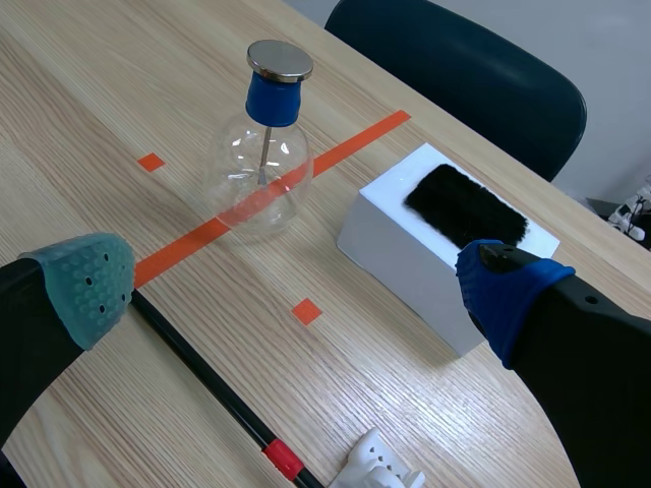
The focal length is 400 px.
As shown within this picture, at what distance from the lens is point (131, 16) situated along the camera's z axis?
1.757 ft

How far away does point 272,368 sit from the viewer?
30.4 centimetres

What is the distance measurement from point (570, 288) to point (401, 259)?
0.846 ft

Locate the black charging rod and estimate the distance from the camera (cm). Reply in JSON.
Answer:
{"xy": [204, 381], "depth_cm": 27.4}

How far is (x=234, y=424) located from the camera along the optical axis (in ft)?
0.901

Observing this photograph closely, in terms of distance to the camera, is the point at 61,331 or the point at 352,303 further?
the point at 352,303

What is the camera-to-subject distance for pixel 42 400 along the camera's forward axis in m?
0.257

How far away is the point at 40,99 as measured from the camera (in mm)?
410

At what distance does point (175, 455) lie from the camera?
0.256 m

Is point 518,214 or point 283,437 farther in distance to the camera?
point 518,214

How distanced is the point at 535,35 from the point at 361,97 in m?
0.986

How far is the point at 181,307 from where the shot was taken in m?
0.315

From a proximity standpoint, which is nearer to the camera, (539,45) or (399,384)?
(399,384)

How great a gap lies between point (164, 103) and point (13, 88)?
0.147m

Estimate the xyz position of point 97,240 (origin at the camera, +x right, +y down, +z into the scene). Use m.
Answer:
(-0.058, 0.000, 0.097)

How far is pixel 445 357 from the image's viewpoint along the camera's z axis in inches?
13.49

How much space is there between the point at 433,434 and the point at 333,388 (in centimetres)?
8.4

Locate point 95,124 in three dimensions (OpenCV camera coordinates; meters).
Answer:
(-0.245, -0.121, 0.407)
